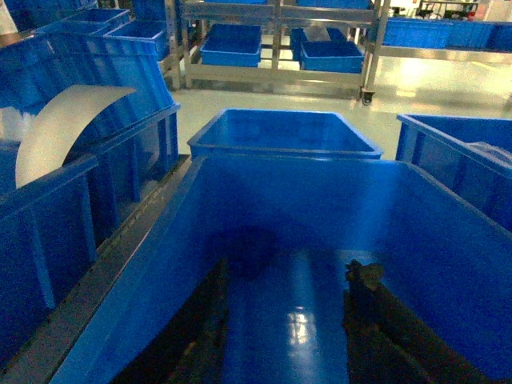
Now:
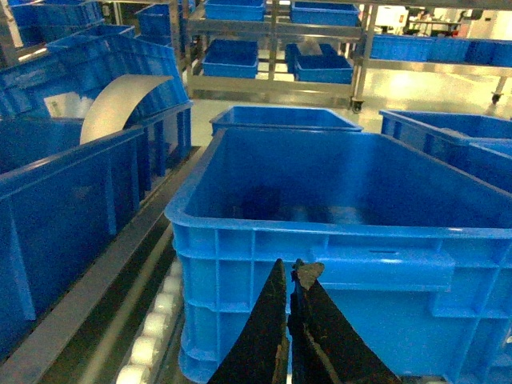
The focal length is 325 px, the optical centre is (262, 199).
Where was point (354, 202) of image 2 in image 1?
[371, 245]
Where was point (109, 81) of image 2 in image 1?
[54, 93]
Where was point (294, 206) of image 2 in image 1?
[292, 252]
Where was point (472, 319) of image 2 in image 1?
out of view
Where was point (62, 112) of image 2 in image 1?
[1, 131]
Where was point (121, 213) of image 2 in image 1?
[64, 274]
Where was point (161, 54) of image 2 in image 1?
[136, 50]
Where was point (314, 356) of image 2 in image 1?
on the gripper
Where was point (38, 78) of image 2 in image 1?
out of view
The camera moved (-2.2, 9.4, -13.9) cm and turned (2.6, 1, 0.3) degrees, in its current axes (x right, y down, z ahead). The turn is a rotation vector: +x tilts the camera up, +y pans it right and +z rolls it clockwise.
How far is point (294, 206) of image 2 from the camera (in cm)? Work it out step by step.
Same point in image 1: (292, 252)
Lens distortion: small
Without the rotation = (292, 252) rotated by (-2.6, -1, -0.3) degrees = (287, 267)
Disparity in y = 267 - 206 = 61 px
Pixels from centre = 267 - 199 = 68 px
Depth = (focal length · move down - pixels from centre · move ahead) / disparity = (325 · 9.4 - 68 · (-13.9)) / 61 = (3055 - (-945.2)) / 61 = 4000.2 / 61 = 65.6 cm
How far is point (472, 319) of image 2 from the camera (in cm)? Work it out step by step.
Same point in image 1: out of view, so can't triangulate
Depth by eye ≈ 26.7 cm
